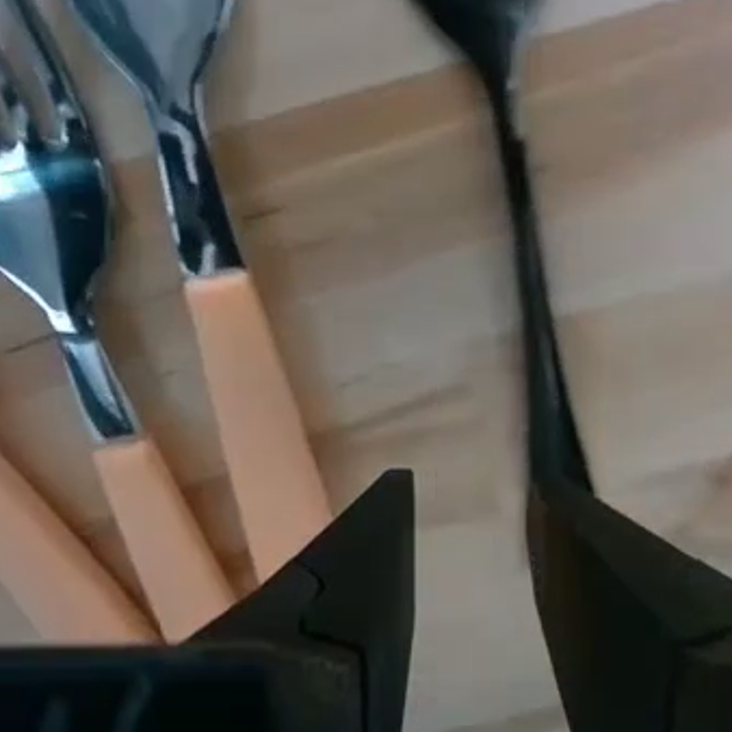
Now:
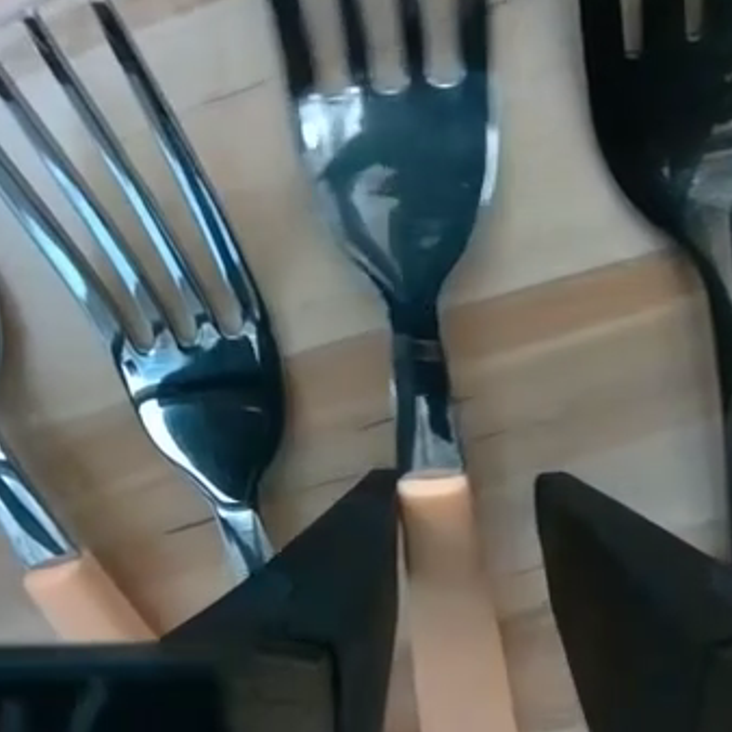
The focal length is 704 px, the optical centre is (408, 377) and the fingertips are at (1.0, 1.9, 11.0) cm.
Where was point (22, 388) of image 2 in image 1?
out of view
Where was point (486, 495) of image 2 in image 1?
[297, 304]
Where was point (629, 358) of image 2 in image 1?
[429, 172]
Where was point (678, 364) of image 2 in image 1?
[471, 181]
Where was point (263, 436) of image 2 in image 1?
[92, 247]
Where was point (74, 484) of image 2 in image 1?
out of view
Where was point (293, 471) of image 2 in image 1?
[125, 282]
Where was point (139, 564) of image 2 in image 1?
out of view
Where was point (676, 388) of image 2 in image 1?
[470, 205]
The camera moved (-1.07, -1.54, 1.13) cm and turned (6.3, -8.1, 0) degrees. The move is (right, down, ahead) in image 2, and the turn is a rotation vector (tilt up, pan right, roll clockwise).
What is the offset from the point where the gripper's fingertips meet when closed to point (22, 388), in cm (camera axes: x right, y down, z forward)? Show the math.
In image 1: out of view, so can't triangulate
Depth ≈ 9.8 cm
Right of the camera = (x - centre x) × depth / focal length = (22 - 408) × 9.8 / 704 = -5.4 cm
Down from the camera = (y - centre y) × depth / focal length = (388 - 377) × 9.8 / 704 = 0.2 cm
Offset = (right, down, depth) - fingertips = (-5.4, 0.2, 9.8) - (1.0, 1.9, 11.0) = (-6.4, -1.7, -1.2) cm
Would the fingertips close on that exact spot? no
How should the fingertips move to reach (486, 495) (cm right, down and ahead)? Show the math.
In image 1: (297, 304)
Lens distortion: small
With the camera's turn undone = (297, 304) rotated by (-6.3, 8.1, 0) degrees = (398, 382)
Parallax in y = 382 - 495 = -113 px
Pixels from centre = 382 - 377 = 5 px
Depth = (focal length × move down - pixels from centre × move ahead) / parallax = (704 × (-1.54) - 5 × 1.13) / (-113) = (-1084.16 - 5.65) / (-113) = -1089.81 / (-113) = 9.6 cm
Right of the camera = (x - centre x) × depth / focal length = (486 - 408) × 9.6 / 704 = 1.1 cm
Down from the camera = (y - centre y) × depth / focal length = (495 - 377) × 9.6 / 704 = 1.6 cm
Offset = (right, down, depth) - fingertips = (1.1, 1.6, 9.6) - (1.0, 1.9, 11.0) = (0.1, -0.3, -1.4) cm
Would the fingertips close on that exact spot? yes
